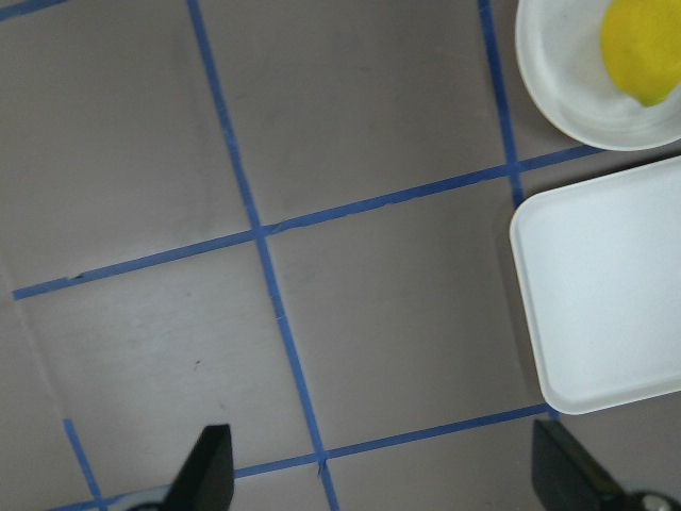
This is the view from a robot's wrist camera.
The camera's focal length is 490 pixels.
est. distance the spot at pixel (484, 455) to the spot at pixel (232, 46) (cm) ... 46.0
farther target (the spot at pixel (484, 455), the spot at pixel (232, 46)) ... spot at pixel (484, 455)
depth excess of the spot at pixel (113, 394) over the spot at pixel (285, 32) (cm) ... 8.1
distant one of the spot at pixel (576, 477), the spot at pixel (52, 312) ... spot at pixel (52, 312)
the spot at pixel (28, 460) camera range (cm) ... 52.2
